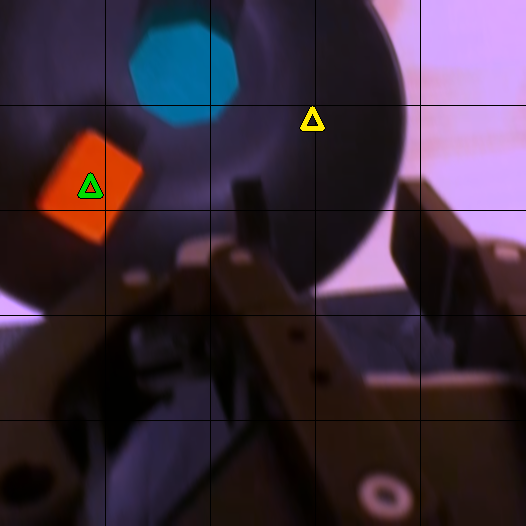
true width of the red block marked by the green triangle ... 0.032 m.
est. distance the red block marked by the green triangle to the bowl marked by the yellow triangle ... 0.094 m.
